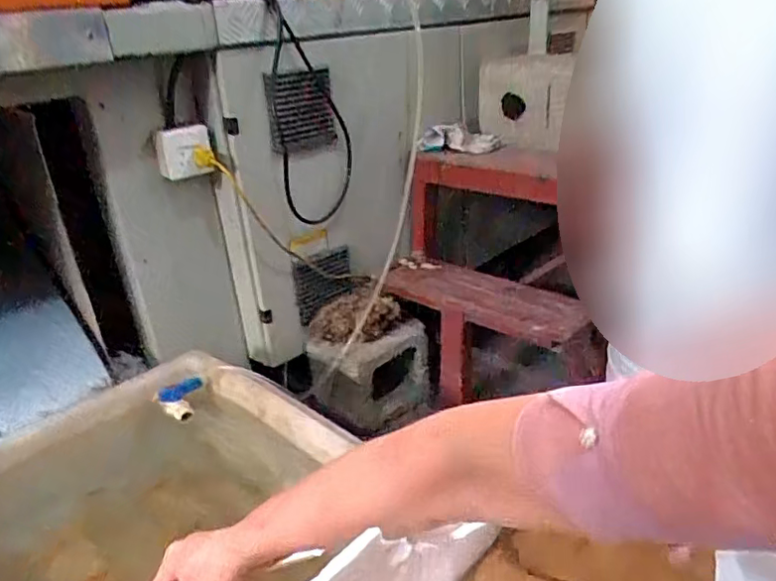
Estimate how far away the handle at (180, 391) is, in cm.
106.6
